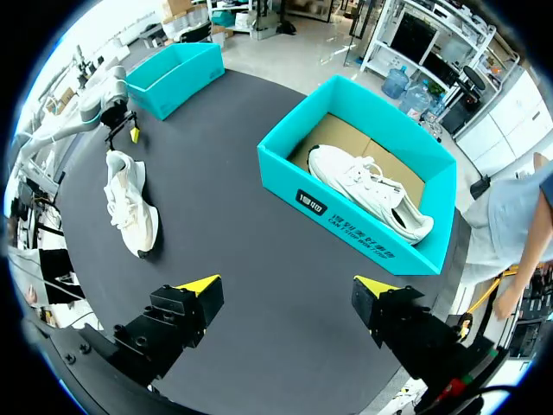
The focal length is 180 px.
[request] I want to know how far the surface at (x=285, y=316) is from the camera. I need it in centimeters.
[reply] 31.7 centimeters
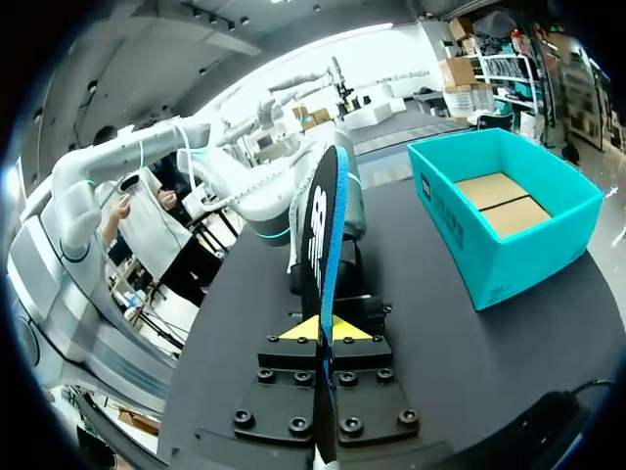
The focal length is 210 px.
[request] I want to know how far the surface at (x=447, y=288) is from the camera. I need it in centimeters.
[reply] 28.4 centimeters
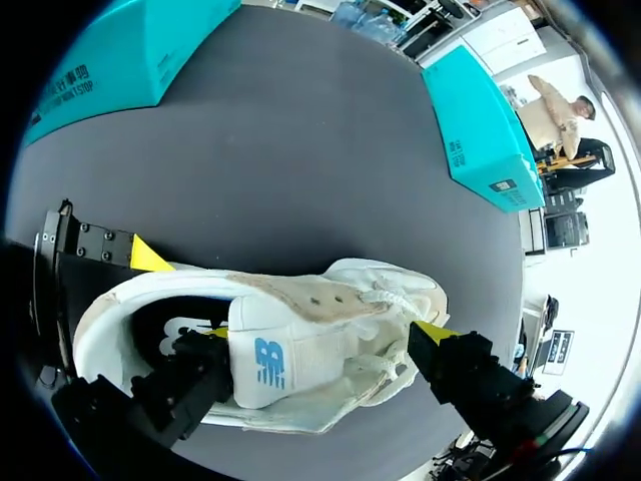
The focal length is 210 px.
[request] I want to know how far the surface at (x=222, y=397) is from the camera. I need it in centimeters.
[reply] 6.1 centimeters
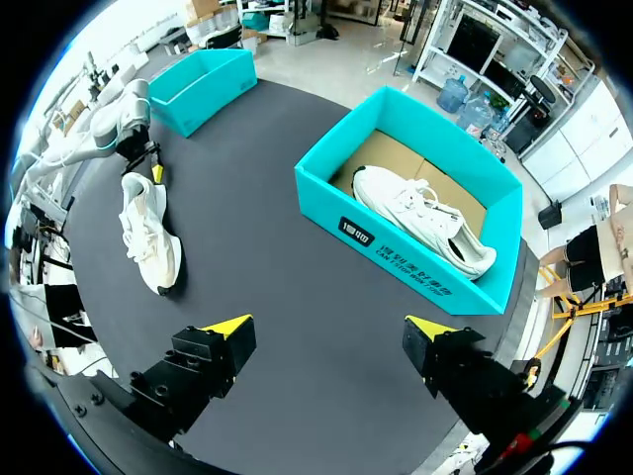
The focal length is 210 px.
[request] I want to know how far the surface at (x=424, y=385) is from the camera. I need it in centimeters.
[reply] 30.8 centimeters
